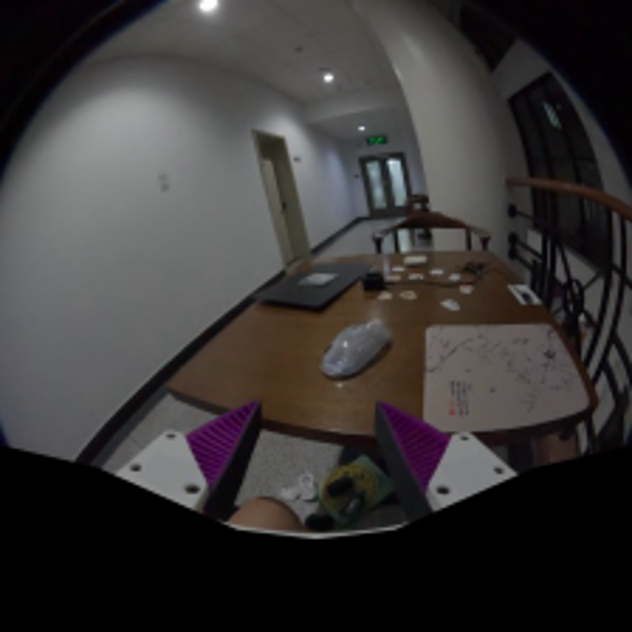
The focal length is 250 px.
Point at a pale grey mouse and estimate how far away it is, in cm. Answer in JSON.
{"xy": [356, 348], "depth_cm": 25.0}
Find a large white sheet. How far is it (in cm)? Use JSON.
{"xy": [486, 371], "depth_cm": 19.0}
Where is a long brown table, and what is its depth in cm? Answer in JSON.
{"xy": [269, 354], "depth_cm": 30.4}
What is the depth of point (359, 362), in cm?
24.2
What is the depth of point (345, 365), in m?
0.239
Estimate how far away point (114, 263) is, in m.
1.004
